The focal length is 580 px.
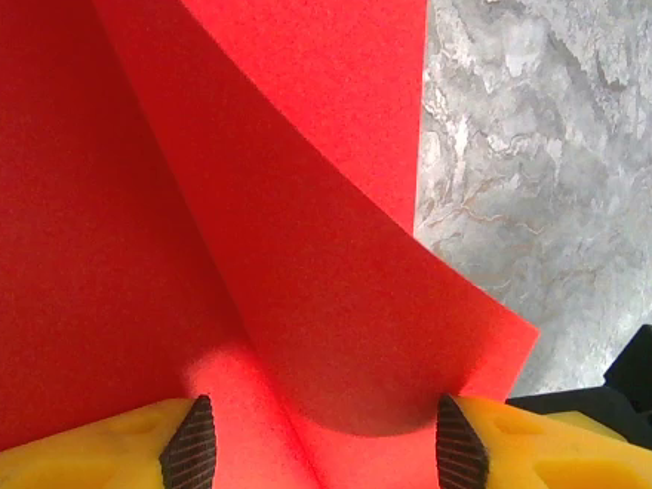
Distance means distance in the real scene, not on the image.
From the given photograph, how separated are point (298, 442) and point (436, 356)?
0.134ft

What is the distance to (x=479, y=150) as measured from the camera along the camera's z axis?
14.9 cm

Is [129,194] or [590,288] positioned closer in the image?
[129,194]

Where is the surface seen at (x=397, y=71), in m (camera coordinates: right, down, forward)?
(0.014, -0.034, 0.112)

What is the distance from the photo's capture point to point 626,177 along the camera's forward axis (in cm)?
24.9

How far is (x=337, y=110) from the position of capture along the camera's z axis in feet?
0.338

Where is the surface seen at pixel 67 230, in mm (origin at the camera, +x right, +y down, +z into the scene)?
(-32, -2, 72)

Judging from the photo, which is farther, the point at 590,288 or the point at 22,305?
the point at 590,288

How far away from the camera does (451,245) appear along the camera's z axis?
0.150 m

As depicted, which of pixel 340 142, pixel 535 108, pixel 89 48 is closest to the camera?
pixel 89 48

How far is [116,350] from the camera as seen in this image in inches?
3.20

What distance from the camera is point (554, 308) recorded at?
0.221 metres

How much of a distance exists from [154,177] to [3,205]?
0.019 metres

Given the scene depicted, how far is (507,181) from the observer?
0.165m

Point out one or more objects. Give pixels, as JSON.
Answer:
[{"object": "paper", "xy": [280, 150]}]

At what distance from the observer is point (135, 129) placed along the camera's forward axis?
75mm

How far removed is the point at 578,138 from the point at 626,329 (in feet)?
0.520
